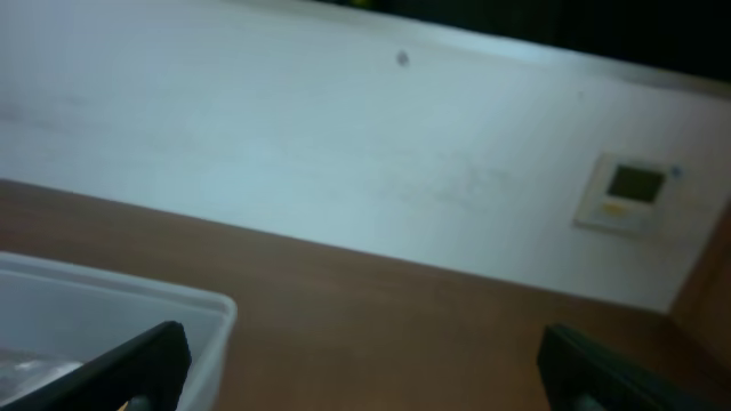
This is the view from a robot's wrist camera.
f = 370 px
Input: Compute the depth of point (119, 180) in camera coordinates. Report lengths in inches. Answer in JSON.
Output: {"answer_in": 26.5}
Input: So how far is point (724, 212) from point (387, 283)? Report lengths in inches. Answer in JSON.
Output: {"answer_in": 22.1}
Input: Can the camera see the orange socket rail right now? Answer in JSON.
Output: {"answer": false}
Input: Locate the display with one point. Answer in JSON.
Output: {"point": [627, 191]}
